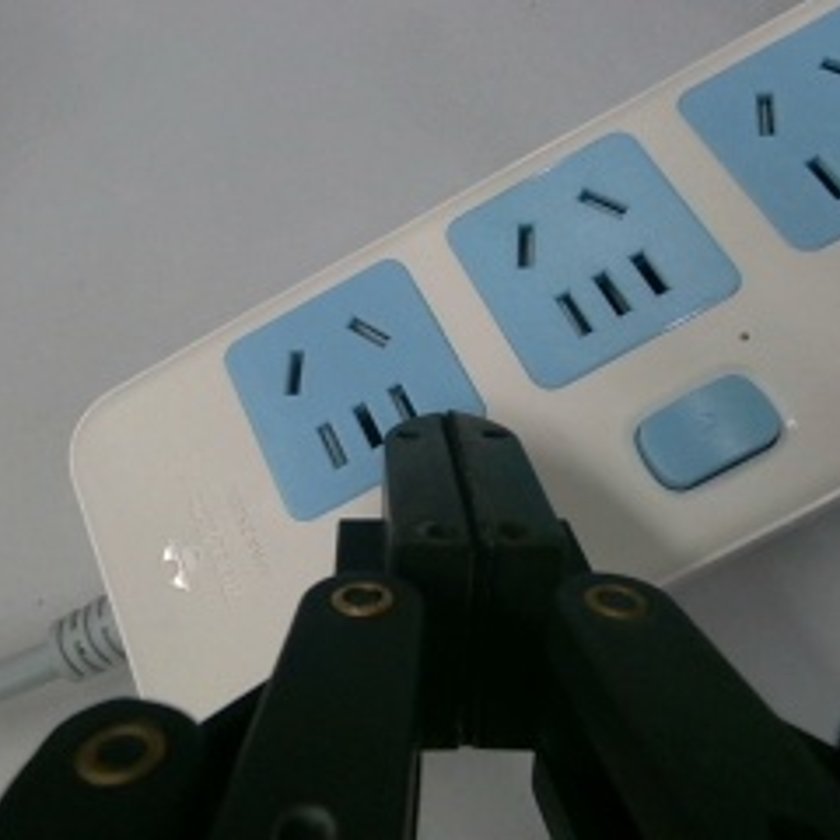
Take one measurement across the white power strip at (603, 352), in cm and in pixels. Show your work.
Real span ≈ 6.9 cm
Endpoints: (509, 168), (710, 560)
Span in pixels = √((710 - 509)² + (560 - 168)²) = 441 px
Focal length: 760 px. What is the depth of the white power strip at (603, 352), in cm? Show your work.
Depth = focal length × real span / span in pixels = 760 × 6.9 / 441 = 11.9 cm
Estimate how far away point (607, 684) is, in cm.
5.8
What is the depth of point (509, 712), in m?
0.076
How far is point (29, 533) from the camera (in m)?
0.163
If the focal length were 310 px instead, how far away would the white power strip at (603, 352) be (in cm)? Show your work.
Depth = focal length × real span / span in pixels = 310 × 6.9 / 441 = 4.9 cm
